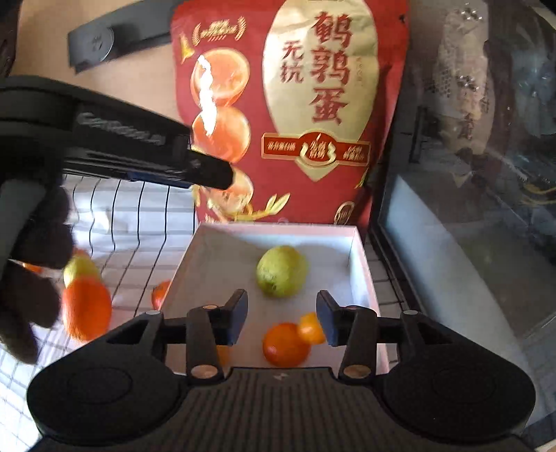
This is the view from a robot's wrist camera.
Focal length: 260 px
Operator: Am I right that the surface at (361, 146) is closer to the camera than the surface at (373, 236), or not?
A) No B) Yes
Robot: B
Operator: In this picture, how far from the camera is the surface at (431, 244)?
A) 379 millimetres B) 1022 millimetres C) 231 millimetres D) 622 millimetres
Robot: C
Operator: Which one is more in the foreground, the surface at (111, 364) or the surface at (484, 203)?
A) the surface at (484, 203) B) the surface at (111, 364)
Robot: B
